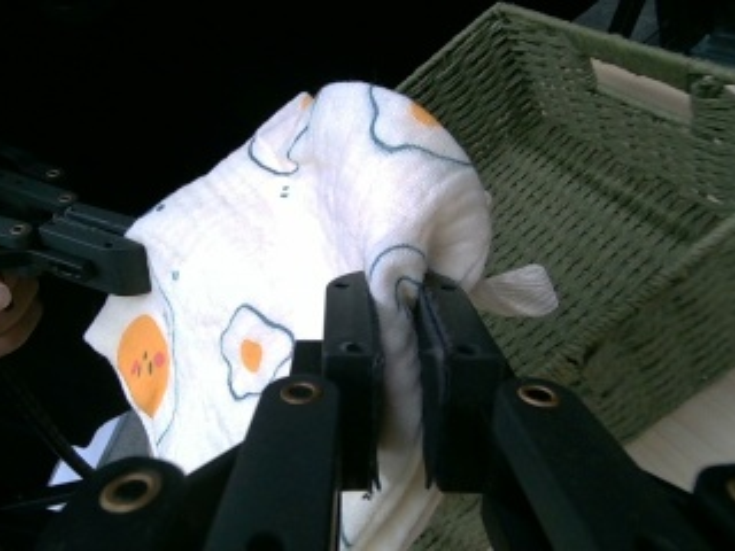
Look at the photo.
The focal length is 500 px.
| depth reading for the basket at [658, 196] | 36 cm |
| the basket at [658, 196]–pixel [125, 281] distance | 34 cm |
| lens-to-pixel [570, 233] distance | 38 cm |
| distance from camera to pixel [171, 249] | 18 cm |
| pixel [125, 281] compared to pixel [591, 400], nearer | pixel [125, 281] |
